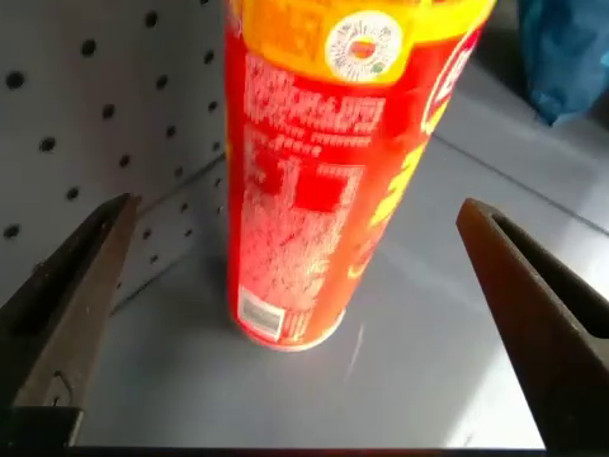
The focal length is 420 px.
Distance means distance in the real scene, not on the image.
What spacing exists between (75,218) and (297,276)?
0.299 ft

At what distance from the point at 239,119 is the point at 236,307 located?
0.347ft

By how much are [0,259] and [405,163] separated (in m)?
0.142

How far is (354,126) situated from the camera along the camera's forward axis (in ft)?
0.331

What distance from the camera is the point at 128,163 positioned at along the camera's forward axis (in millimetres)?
164

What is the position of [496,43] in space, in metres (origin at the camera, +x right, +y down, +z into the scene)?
(0.173, -0.167, 0.393)

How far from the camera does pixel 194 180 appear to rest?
0.208 meters

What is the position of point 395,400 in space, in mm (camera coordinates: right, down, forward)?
(41, 79, 193)

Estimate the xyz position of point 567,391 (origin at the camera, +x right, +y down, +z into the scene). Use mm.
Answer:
(50, 31, 84)

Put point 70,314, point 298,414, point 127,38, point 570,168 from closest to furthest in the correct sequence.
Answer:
point 70,314
point 127,38
point 298,414
point 570,168

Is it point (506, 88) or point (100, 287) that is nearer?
point (100, 287)

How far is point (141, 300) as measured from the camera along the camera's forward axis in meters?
0.204

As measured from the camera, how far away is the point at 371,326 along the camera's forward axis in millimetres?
210

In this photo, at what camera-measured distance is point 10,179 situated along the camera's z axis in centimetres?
12.5

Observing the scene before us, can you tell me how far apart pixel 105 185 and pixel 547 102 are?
340 mm

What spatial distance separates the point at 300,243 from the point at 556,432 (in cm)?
8.1

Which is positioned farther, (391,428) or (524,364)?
(391,428)

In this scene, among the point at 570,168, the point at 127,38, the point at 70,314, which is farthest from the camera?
the point at 570,168

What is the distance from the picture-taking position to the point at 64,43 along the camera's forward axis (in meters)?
0.115

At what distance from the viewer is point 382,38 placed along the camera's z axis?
0.274 feet

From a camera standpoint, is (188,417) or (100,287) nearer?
(100,287)

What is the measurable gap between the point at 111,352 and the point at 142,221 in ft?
0.206

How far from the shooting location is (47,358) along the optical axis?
69mm
